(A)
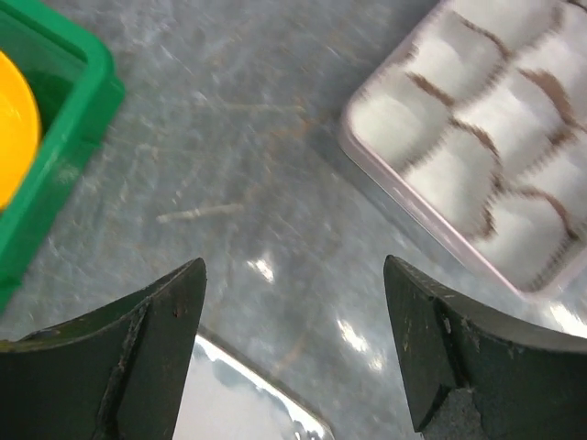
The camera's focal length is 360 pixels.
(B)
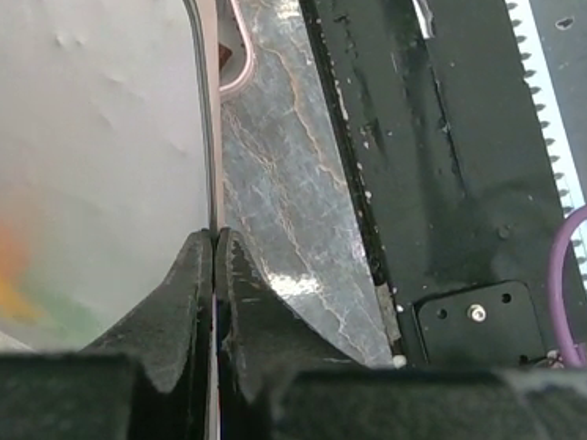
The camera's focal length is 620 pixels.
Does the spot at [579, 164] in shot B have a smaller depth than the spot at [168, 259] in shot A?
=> No
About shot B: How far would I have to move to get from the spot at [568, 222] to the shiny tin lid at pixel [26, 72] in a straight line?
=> Approximately 27.5 cm
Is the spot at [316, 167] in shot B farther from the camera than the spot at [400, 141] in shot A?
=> Yes
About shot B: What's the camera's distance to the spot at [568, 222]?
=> Approximately 32.6 cm
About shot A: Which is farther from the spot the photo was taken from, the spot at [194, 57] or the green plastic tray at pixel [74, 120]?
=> The spot at [194, 57]
